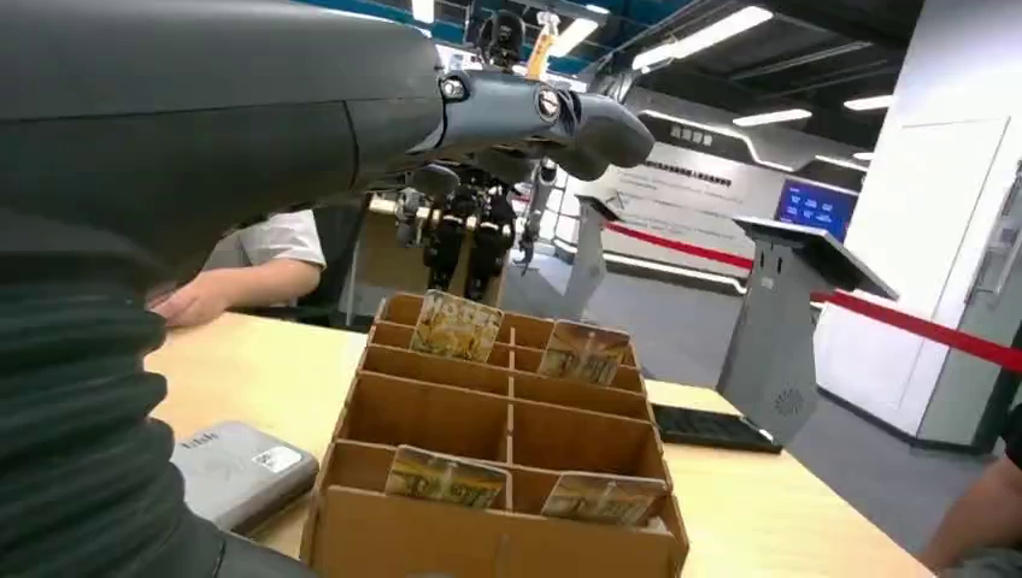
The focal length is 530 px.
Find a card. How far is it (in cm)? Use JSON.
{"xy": [459, 324], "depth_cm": 34.5}
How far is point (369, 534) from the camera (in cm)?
26.1
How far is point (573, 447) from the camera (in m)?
0.337
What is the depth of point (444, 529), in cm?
26.3
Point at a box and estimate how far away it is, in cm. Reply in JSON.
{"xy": [487, 412], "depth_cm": 32.6}
